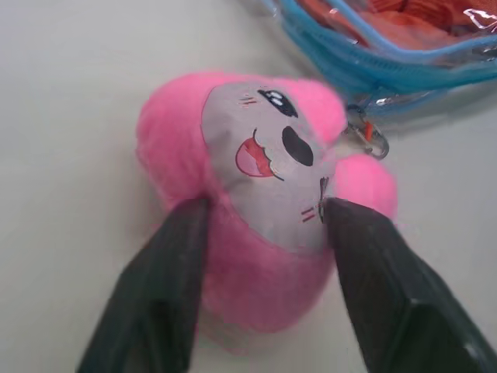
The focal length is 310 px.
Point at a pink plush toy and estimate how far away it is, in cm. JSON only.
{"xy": [242, 140], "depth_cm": 9.3}
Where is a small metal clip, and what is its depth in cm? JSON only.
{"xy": [370, 135], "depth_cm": 15.8}
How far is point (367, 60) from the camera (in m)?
0.147
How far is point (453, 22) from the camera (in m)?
0.157
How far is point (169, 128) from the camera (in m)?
0.102
